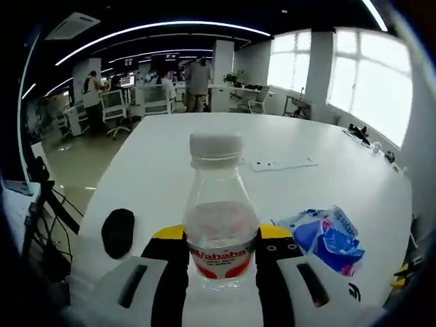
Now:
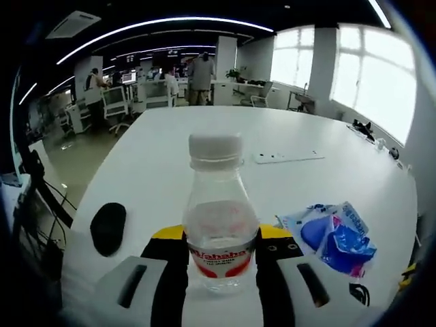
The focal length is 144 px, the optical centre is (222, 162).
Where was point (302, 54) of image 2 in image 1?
[298, 58]
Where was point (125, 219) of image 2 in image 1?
[133, 225]
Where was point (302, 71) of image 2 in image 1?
[299, 75]
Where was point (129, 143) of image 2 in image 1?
[131, 150]
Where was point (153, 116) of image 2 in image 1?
[153, 121]
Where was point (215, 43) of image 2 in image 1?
[212, 46]
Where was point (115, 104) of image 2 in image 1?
[113, 107]
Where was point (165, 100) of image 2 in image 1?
[164, 104]
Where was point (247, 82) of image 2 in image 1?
[244, 86]
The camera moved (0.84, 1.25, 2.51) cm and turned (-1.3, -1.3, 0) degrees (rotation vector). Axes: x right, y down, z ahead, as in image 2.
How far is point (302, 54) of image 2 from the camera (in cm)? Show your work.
Match in image 1: (298, 58)
Lens distortion: too large to triangulate
Depth ≈ 241.2 cm
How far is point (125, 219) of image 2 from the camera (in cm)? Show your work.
Match in image 1: (133, 225)
Lens distortion: too large to triangulate
Depth ≈ 19.5 cm
